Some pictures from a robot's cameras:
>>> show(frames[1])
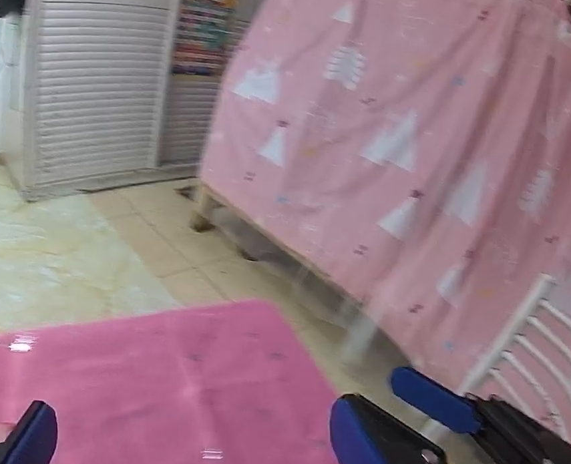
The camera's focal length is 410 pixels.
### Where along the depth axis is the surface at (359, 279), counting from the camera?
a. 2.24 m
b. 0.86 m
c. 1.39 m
c.

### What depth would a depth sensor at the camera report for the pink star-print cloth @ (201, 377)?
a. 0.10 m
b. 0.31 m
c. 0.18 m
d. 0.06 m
b.

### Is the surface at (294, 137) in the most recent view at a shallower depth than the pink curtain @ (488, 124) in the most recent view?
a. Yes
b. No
b.

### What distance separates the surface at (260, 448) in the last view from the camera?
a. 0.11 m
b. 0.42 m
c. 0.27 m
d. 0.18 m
c.

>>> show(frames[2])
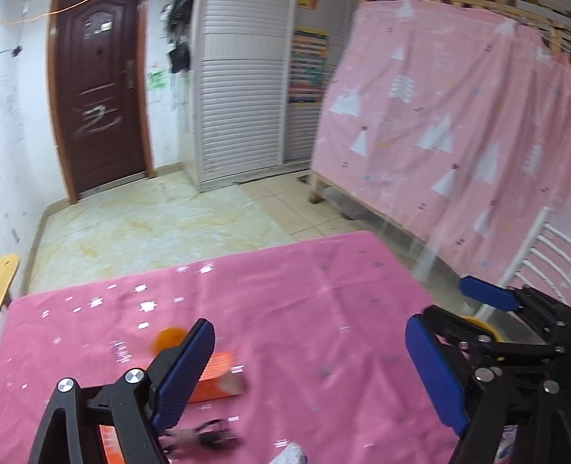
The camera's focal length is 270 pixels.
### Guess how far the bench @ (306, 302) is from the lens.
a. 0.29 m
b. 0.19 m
a.

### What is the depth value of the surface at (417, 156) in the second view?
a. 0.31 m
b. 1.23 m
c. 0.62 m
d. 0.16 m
b.

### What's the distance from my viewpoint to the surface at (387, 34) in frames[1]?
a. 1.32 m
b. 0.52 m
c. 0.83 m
a.

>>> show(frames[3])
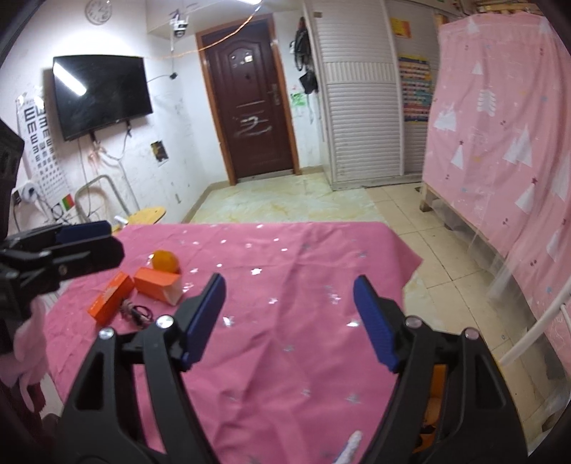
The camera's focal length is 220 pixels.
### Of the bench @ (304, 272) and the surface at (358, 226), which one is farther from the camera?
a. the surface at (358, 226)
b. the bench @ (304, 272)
a.

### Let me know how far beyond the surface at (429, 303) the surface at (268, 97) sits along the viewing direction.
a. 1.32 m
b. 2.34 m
a.

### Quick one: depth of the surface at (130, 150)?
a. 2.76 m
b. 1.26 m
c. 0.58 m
b.

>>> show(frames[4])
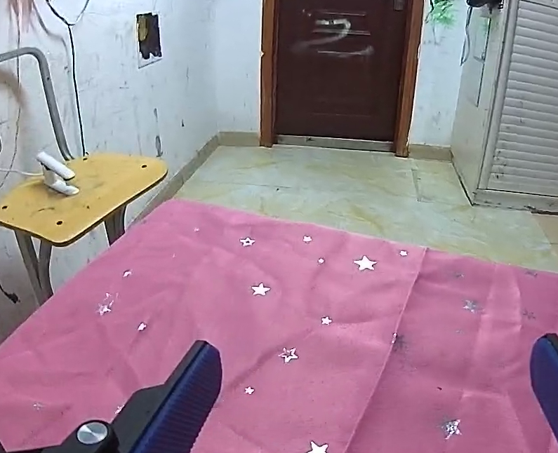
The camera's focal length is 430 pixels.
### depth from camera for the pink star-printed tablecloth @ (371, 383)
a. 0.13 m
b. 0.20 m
b.

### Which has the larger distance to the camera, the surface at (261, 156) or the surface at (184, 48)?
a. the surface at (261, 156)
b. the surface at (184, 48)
a.

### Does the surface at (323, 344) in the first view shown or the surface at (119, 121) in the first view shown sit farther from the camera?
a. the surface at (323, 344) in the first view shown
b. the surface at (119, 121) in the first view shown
b.

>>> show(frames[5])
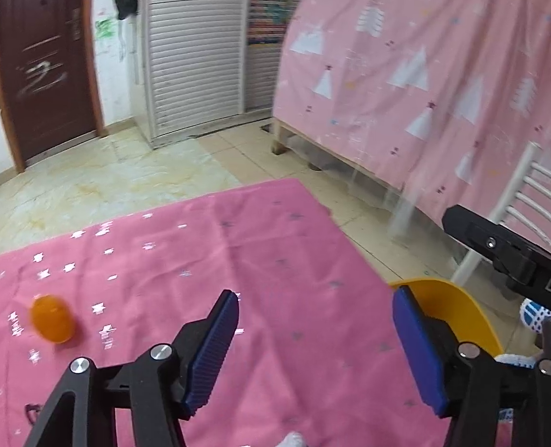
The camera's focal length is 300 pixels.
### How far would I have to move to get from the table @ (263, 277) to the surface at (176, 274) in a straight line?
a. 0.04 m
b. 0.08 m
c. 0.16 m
b.

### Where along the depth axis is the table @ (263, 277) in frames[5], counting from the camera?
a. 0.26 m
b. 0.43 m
a.

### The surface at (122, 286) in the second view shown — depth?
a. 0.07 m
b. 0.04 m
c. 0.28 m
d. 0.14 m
c.

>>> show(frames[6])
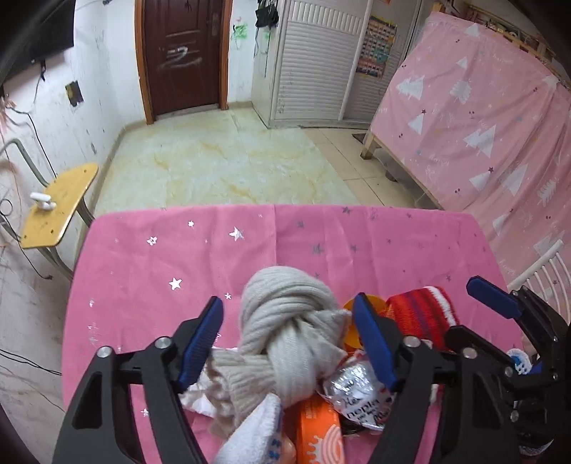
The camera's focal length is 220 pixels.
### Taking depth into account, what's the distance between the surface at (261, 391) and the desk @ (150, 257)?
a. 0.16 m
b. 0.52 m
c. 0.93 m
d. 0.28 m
a.

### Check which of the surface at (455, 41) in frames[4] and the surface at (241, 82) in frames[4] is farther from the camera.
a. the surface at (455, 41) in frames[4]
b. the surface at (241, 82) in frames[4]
b.

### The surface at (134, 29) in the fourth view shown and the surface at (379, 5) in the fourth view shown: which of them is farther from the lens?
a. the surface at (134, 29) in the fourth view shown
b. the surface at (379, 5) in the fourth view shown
b.

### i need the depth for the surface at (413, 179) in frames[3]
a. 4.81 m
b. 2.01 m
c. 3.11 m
b.

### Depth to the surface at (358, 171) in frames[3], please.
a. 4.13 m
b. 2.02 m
b.

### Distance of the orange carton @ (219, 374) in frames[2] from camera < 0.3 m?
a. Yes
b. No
a.

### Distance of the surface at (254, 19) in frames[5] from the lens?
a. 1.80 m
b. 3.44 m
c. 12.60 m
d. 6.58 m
a.

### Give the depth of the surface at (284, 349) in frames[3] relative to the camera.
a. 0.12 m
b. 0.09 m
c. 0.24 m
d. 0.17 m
d.

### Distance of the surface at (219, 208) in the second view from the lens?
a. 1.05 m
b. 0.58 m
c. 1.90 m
c.

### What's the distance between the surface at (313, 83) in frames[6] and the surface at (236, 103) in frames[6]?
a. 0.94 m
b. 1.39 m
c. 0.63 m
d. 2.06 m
a.

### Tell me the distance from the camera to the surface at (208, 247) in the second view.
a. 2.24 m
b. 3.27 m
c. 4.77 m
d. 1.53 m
d.

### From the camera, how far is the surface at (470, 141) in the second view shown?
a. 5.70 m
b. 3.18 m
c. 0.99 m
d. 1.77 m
c.

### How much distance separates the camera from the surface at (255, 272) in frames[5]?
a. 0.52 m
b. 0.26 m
b.

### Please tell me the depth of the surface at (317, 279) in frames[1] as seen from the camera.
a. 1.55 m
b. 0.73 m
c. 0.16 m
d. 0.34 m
a.

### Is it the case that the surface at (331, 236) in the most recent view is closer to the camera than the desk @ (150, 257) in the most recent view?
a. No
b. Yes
a.

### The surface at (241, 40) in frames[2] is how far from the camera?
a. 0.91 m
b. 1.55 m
b.

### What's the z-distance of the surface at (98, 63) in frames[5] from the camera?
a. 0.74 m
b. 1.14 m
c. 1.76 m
c.

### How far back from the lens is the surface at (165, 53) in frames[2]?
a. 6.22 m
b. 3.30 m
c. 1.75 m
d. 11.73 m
c.

